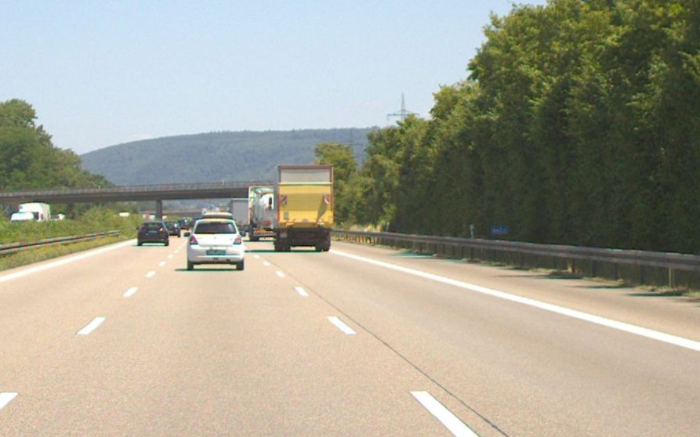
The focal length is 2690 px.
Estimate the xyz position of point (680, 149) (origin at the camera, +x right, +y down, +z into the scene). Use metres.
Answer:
(9.19, -1.89, 75.15)

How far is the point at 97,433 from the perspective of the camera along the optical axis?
18797 mm

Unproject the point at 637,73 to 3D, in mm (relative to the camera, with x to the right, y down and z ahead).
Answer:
(8427, -4244, 79210)

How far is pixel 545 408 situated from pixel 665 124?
5582 centimetres

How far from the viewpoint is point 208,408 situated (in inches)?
825

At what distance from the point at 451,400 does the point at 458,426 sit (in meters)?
2.62

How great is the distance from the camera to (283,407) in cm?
2094

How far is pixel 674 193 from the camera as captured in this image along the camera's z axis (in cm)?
7602

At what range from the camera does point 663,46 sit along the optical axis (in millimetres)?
78424

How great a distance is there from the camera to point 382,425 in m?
19.5

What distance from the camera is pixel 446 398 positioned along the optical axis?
22.4 meters

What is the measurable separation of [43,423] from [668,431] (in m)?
4.53

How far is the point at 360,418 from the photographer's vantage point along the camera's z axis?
789 inches

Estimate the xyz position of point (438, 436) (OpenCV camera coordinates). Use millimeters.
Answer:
(608, 1499, 18570)

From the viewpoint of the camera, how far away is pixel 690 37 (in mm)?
77992
